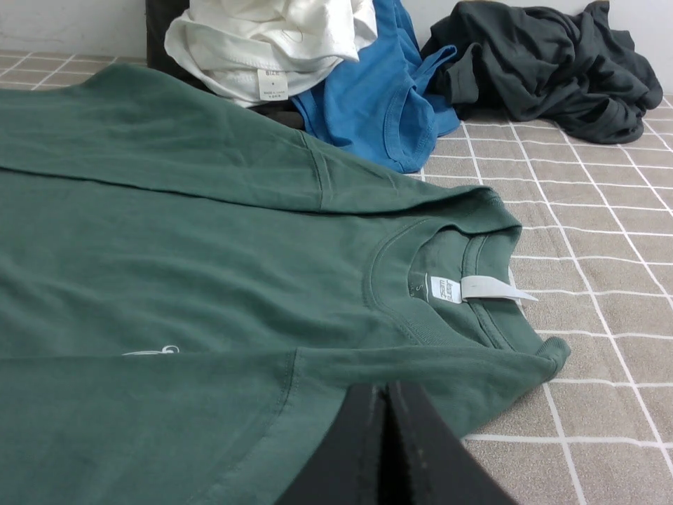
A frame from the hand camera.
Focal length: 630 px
[request] I need the actual distance from the collar near (390, 271) to the loose neck label near (491, 287), not the on-screen one. Use meters.
[reply] 0.064m
[request] Which one is less deep in the scene, point (25, 95) or the collar near (390, 271)?
[reply] the collar near (390, 271)
[request] How far apart are point (172, 67) and point (443, 24) in real space, point to point in meters?
[reply] 0.254m
[request] Which of the loose neck label near (491, 287) or point (385, 106) is the shorter distance from the camera?
[reply] the loose neck label near (491, 287)
[request] What's nearer the camera in this picture, point (377, 380) or point (582, 269)?
[reply] point (377, 380)
[request] How far away does point (657, 409) sit from the point where this was shot in meters?
[reply] 0.313m
